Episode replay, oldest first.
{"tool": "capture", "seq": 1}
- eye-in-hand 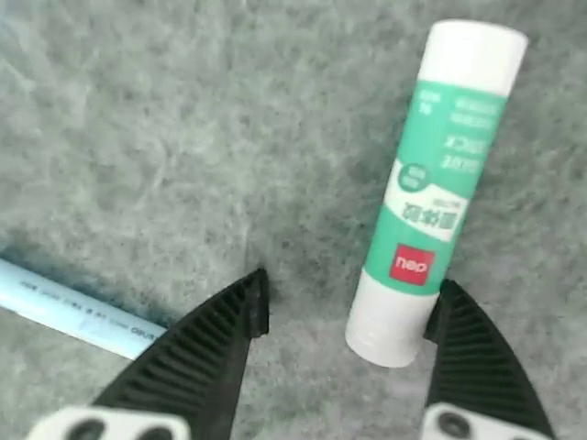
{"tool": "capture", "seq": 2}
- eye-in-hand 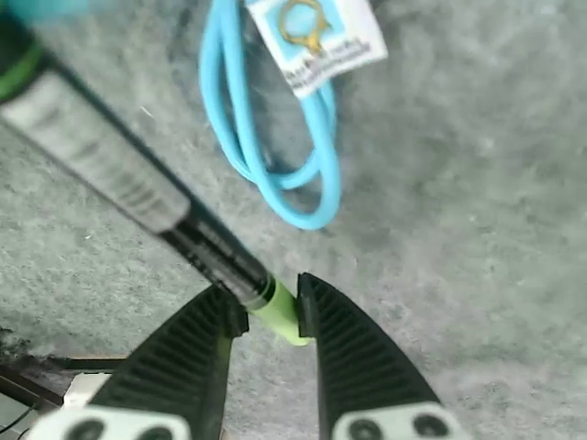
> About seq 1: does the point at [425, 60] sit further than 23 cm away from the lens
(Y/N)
N.
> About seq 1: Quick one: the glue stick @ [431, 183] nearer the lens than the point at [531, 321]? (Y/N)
Y.
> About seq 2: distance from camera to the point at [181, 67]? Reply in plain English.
Estimated at 13.6 cm.
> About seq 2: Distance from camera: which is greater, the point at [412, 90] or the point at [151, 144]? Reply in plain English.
The point at [151, 144] is more distant.
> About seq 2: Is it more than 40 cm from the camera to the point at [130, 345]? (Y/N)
N.
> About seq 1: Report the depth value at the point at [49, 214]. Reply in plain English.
I'd say 11.3 cm.
